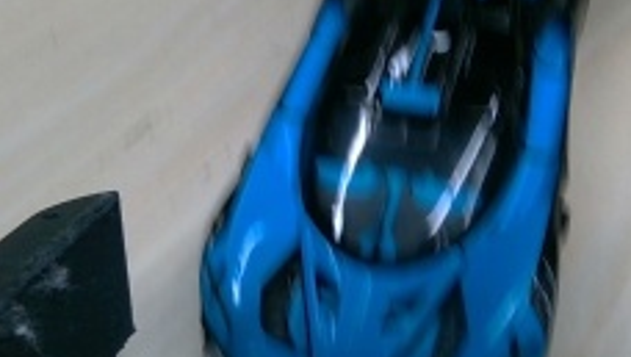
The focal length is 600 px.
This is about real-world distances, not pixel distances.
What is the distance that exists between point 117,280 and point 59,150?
93mm

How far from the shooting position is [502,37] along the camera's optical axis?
13.1 centimetres

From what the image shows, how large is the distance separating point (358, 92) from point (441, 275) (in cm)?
4.3

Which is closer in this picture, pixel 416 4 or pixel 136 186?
pixel 416 4

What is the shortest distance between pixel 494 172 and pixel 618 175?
0.044 m

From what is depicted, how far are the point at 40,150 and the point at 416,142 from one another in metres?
0.108

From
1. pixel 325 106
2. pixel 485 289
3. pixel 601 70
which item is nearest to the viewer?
pixel 485 289

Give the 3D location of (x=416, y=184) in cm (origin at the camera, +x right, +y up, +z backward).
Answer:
(2.0, -0.1, -11.6)

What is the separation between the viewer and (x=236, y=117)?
0.166 meters

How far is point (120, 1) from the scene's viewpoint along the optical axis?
0.659 ft

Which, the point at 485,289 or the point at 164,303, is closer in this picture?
the point at 485,289

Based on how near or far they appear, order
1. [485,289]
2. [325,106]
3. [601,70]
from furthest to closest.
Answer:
1. [601,70]
2. [325,106]
3. [485,289]

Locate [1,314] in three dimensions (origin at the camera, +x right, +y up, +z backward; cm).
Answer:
(-3.3, -1.4, -6.4)

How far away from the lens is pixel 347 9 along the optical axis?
141 mm

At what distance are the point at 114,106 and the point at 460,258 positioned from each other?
0.369 ft

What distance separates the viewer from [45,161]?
167mm

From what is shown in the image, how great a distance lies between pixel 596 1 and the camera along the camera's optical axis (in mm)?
170

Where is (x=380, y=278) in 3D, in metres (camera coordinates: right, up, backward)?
(0.012, -0.018, -0.108)

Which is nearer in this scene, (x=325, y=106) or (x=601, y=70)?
(x=325, y=106)

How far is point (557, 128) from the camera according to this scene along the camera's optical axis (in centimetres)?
12.0

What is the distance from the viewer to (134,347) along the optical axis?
135mm

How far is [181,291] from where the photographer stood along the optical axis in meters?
0.140

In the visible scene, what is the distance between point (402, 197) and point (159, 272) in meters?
0.063
